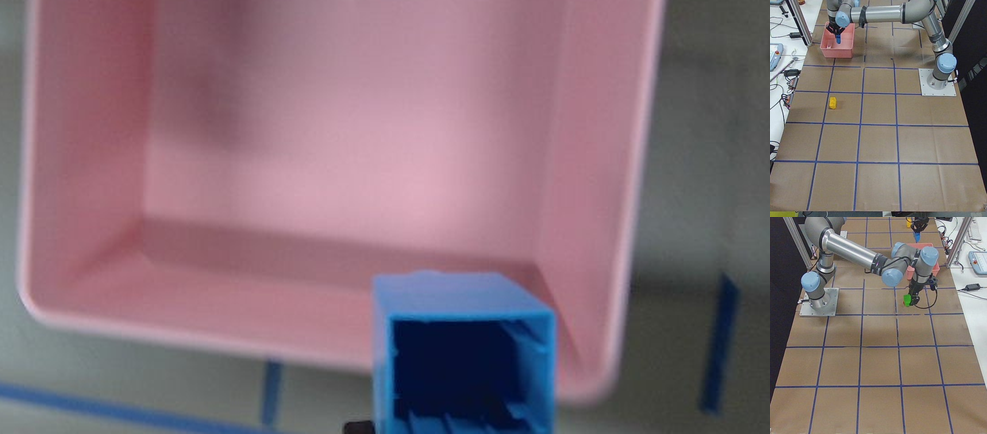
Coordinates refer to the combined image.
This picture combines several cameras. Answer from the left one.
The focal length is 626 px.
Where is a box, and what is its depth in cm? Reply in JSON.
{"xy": [309, 106], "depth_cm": 34.4}
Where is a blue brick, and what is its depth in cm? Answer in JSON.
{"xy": [463, 377], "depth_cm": 17.0}
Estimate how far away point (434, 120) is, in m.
0.339
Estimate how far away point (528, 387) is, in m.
0.153
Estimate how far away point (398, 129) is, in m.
0.341
